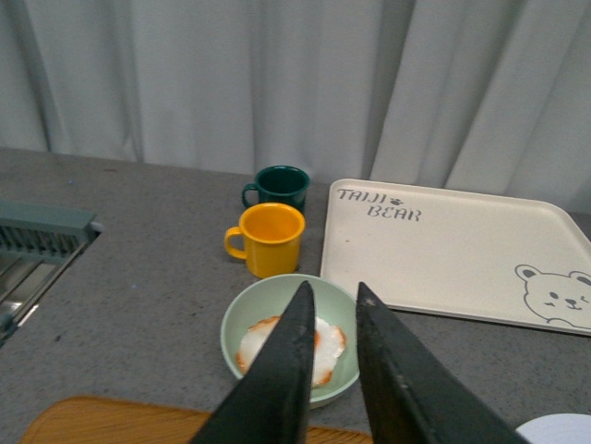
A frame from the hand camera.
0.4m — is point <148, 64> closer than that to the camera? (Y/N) N
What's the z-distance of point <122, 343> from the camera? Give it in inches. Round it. Around 15in.
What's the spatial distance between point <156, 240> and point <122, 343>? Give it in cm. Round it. Approximately 17cm.
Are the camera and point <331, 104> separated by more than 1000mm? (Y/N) N
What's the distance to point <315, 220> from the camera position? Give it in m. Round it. Roughly 0.56m.
